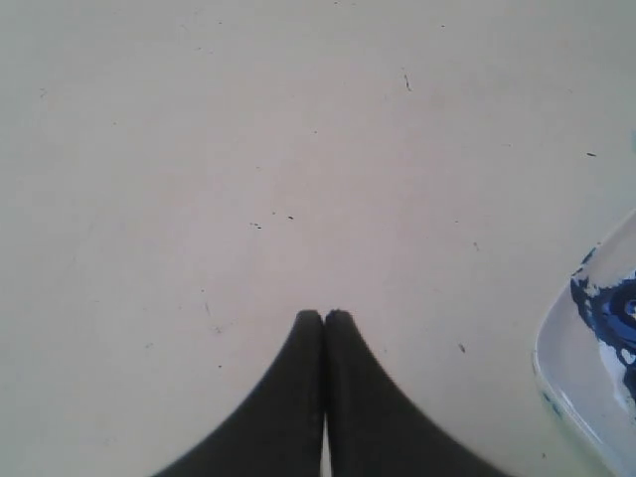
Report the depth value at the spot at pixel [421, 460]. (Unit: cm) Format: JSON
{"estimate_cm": 6.2}

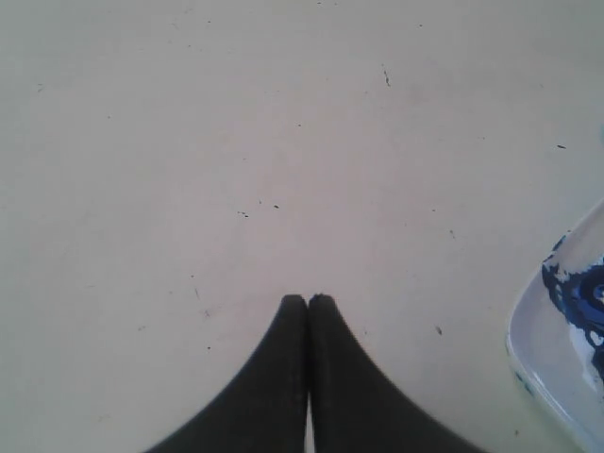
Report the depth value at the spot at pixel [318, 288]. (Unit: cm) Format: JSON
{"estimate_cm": 27.5}

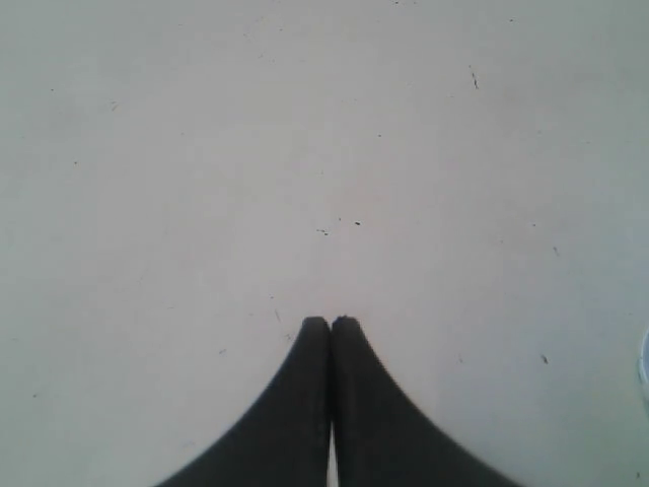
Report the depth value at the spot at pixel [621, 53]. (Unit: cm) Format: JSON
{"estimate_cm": 45.5}

